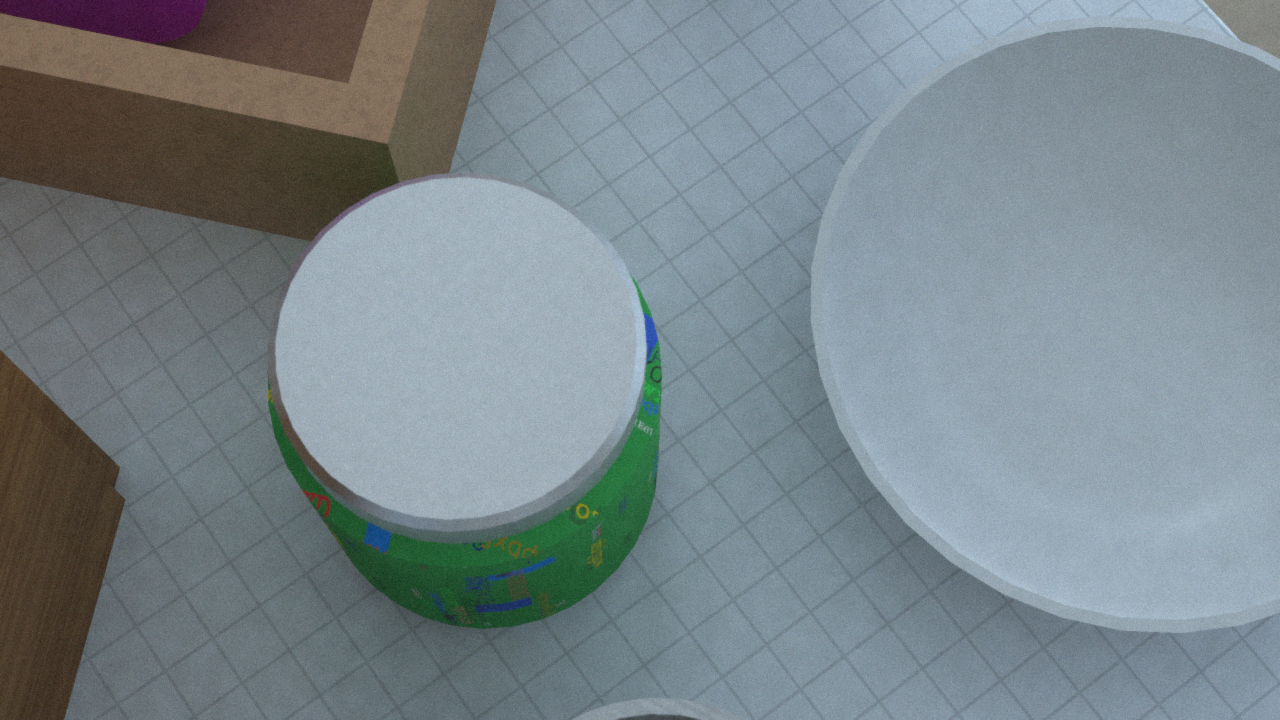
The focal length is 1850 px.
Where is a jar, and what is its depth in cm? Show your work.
Pixel: (469, 397)
Opposite edges: (268, 400), (660, 400)
Apparent size = 660 - 268 = 392 px
Actual size ~ 8.2 cm
Distance = focal length * actual size / apparent size = 1850 * 8.2 / 392 = 38.7 cm
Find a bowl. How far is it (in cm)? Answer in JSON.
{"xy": [1071, 319], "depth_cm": 47.9}
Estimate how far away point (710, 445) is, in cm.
47.2
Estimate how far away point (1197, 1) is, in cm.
51.2
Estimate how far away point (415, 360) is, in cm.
37.6
